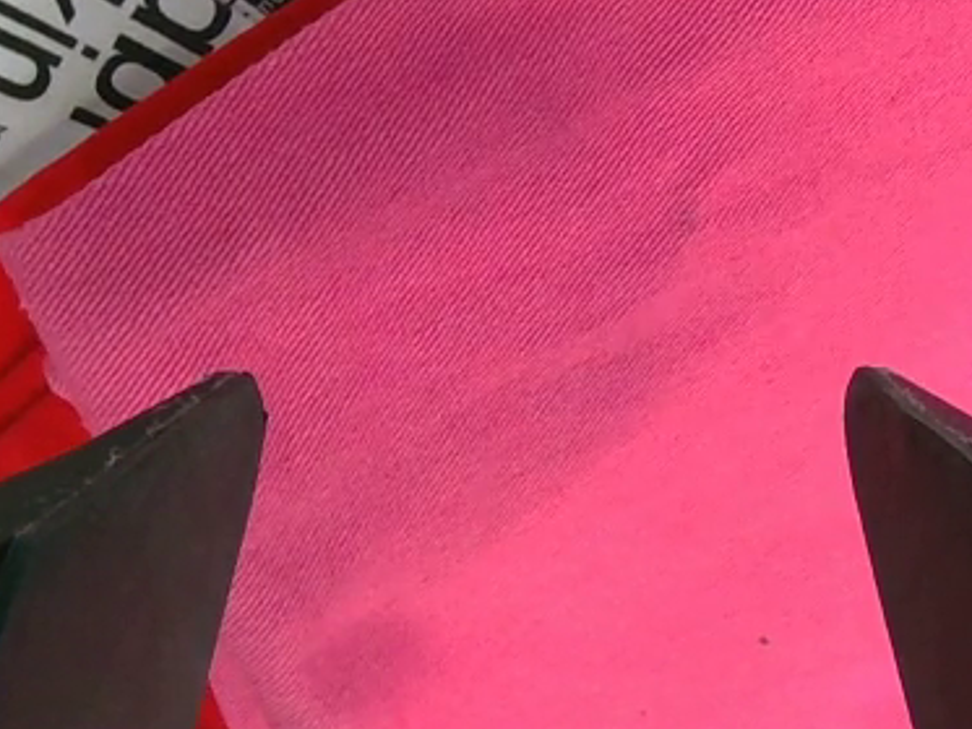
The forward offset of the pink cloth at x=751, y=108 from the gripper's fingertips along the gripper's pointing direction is 0.07 metres.
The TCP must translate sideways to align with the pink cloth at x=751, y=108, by 0.04 metres right.
